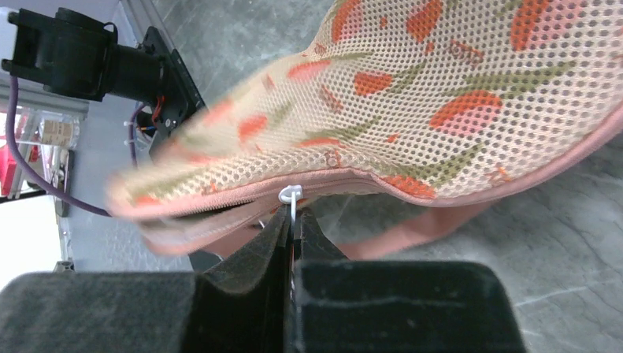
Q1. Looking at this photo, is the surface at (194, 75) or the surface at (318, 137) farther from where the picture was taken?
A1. The surface at (194, 75).

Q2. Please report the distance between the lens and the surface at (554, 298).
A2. 158 mm.

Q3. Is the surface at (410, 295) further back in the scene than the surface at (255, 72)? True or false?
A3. False.

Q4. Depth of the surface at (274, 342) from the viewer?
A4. 66 mm.

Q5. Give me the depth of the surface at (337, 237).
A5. 245 mm.

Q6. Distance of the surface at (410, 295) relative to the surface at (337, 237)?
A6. 215 mm.

